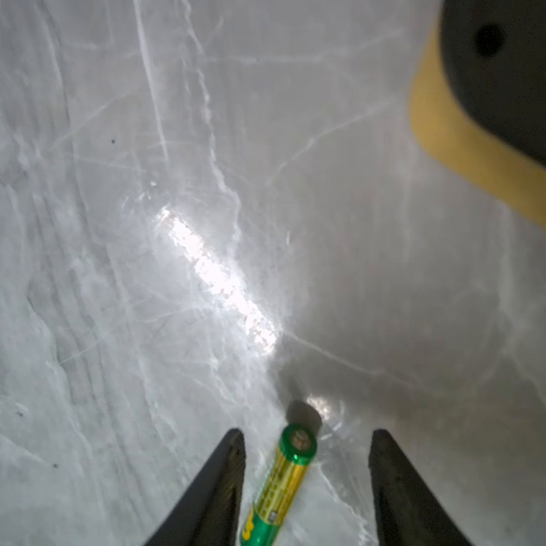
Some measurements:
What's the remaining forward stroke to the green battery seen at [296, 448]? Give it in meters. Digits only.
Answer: 0.009
